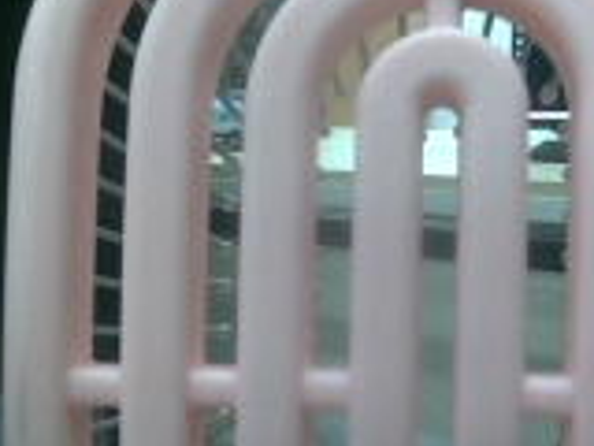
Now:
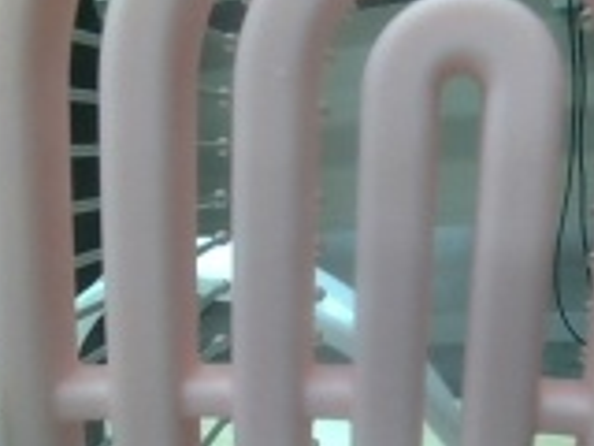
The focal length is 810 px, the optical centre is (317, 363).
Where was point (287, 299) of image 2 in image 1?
moved
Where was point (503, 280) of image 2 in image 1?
moved
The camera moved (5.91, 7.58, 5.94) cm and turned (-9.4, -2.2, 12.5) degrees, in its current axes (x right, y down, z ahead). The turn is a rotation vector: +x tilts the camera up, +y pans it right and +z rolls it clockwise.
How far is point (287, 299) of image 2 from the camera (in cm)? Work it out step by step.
Same point in image 1: it moved, so can't triangulate
Depth ≈ 6.5 cm
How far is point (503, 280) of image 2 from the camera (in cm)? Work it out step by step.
Same point in image 1: it moved, so can't triangulate
Depth ≈ 6.4 cm
